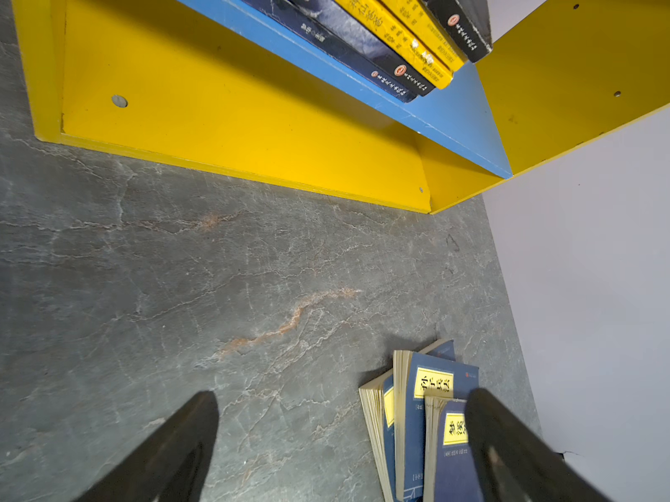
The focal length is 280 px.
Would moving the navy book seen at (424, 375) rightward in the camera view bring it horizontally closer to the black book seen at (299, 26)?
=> no
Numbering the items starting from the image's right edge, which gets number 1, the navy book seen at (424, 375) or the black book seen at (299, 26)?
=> the navy book
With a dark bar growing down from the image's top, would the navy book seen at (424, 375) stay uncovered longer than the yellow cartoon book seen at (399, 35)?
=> yes
